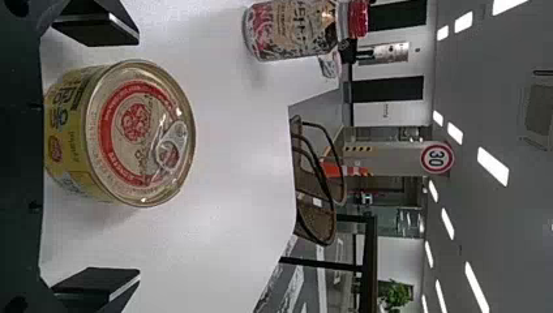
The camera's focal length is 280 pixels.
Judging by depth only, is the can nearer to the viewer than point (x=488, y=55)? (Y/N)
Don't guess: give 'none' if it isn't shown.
Y
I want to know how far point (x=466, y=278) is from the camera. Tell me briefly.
Depth: 4.90 meters.
